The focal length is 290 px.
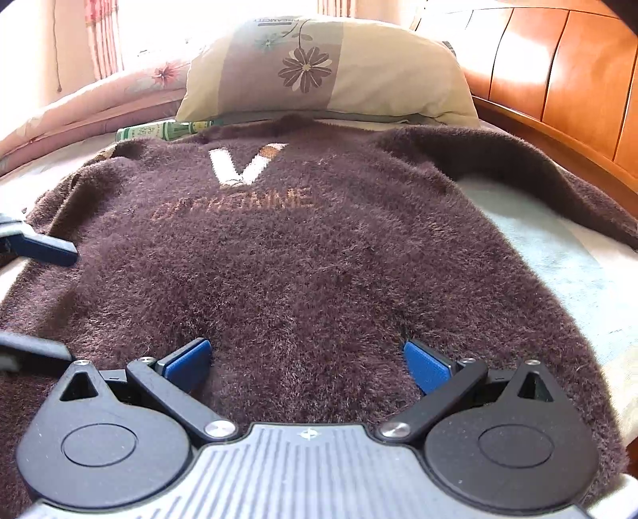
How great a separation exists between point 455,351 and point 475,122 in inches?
23.21

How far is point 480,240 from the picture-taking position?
197 millimetres

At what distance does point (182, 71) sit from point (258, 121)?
0.344 metres

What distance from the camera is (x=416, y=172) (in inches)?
10.78

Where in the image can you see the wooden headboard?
(558, 80)

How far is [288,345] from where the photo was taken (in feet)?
0.460

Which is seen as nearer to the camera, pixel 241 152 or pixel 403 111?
pixel 241 152

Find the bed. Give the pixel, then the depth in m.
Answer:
(558, 255), 0.202 m

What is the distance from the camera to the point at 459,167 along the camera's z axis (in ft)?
1.009

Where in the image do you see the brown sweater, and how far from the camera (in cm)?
(302, 255), 19.1 cm

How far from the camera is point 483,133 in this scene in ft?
0.913

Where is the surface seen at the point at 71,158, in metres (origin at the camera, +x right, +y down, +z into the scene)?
(-0.614, -0.290, 0.543)

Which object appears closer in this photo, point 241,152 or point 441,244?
point 441,244

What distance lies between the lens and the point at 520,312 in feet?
0.476

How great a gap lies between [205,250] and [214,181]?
11.8 centimetres

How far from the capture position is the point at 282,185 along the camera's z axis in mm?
266

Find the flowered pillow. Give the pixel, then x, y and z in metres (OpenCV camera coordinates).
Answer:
(330, 67), at (0.044, -0.399, 0.487)

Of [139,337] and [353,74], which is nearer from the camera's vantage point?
[139,337]

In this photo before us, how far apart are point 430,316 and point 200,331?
124 millimetres

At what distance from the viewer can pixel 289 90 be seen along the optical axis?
0.513m

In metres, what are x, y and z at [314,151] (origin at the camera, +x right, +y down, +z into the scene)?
(0.007, -0.138, 0.328)
